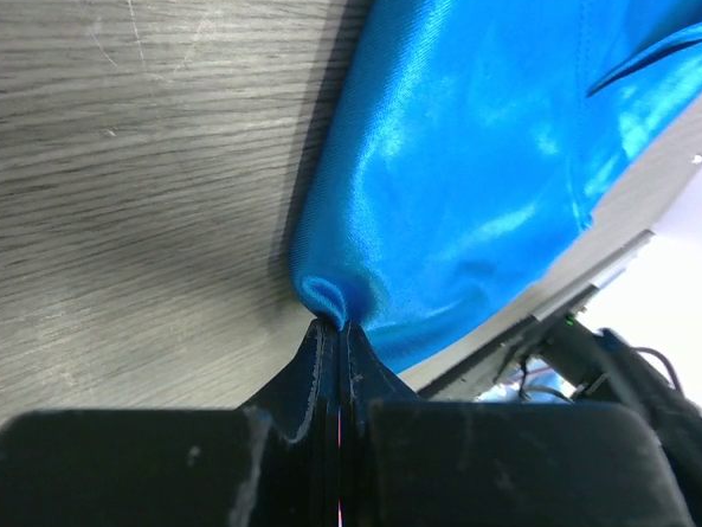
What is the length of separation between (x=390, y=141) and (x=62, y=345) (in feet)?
0.304

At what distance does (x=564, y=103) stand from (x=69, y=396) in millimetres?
195

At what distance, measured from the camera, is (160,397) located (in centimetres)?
13.5

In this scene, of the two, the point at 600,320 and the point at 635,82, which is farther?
the point at 600,320

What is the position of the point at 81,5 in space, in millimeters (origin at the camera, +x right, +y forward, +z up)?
(-38, 65, 36)

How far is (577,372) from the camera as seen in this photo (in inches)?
20.01

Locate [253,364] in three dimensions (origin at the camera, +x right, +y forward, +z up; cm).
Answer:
(-3.3, 15.9, -3.5)

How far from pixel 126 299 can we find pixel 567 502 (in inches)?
3.88

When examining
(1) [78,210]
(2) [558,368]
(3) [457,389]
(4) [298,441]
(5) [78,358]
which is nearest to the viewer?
(4) [298,441]

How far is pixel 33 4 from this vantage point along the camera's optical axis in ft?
0.202

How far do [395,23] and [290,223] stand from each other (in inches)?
2.14

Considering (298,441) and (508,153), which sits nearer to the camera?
(298,441)

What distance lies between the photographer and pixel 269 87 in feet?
0.309

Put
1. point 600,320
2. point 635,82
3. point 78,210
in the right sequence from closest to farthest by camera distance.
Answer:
point 78,210, point 635,82, point 600,320

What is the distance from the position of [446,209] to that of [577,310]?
0.460m

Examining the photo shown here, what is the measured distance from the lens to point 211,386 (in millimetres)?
150

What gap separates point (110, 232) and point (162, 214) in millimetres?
11

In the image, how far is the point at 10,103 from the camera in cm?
6.6

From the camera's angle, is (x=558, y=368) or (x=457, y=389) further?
(x=558, y=368)

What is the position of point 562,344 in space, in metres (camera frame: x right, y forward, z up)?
(0.238, 0.520, -0.090)

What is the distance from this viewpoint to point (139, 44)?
7.3 cm

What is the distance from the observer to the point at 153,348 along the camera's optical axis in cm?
12.0

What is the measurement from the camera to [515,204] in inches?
8.33
